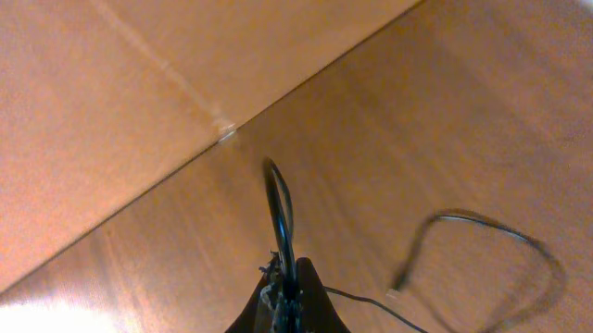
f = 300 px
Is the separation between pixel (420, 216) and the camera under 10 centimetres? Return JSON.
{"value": false}
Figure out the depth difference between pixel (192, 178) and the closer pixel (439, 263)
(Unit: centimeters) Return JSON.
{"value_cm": 8}
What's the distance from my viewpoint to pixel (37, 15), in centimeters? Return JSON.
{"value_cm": 18}
